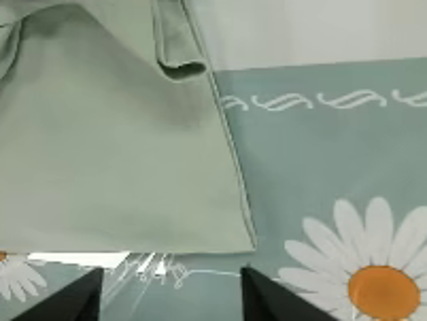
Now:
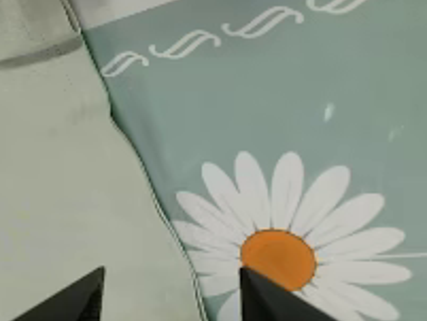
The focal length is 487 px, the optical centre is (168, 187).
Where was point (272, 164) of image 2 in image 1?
[404, 213]
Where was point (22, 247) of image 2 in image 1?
[137, 236]
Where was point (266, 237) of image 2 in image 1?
[379, 271]
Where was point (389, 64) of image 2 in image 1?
out of view
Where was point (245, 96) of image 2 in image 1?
[396, 152]
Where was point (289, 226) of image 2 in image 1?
[404, 267]
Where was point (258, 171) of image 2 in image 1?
[388, 215]
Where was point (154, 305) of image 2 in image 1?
hidden
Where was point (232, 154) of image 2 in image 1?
[368, 197]
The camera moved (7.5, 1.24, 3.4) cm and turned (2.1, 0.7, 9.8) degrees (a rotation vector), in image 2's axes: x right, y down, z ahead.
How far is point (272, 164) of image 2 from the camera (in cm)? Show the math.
In image 1: (404, 213)
Lens distortion: small
Corrected for the turn = (404, 213) rotated by (-2.1, -0.7, -9.8) degrees = (399, 191)
Disparity in x = 399 - 272 = 127 px
Pixels from centre = 399 - 168 = 231 px
Depth = (focal length × move right - pixels from centre × move ahead) / disparity = (487 × 7.5 - 231 × 3.4) / 127 = (3652.5 - 785.4) / 127 = 2867.1 / 127 = 22.6 cm
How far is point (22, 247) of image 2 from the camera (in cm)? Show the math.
In image 1: (137, 236)
Lens distortion: small
Corrected for the turn = (137, 236) rotated by (-2.1, -0.7, -9.8) degrees = (141, 259)
Disparity in x = 141 - 22 = 119 px
Pixels from centre = 141 - 168 = -27 px
Depth = (focal length × move right - pixels from centre × move ahead) / disparity = (487 × 7.5 - (-27) × 3.4) / 119 = (3652.5 - (-91.8)) / 119 = 3744.3 / 119 = 31.5 cm
